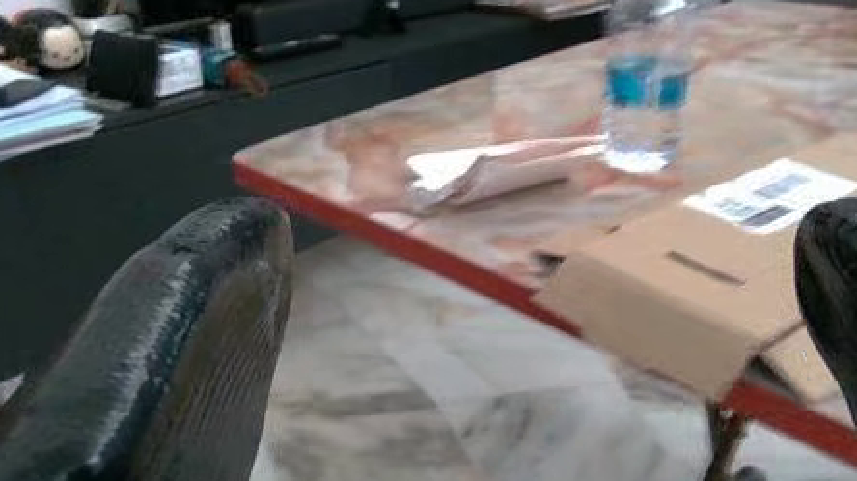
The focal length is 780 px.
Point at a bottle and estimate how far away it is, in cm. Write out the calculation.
Position in the image: (649, 20)
Opposite edges: (609, 56), (690, 59)
Span in the image = √((690 − 609)² + (59 − 56)²) = 81 px
Real span ≈ 4.9 cm
Distance from the camera = focal length × real span ÷ span in the image = 780 × 4.9 ÷ 81 = 47.2 cm
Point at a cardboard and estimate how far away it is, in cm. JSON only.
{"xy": [682, 290], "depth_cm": 34.3}
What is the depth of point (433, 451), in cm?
124.2
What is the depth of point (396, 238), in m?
0.44
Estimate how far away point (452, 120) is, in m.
0.62
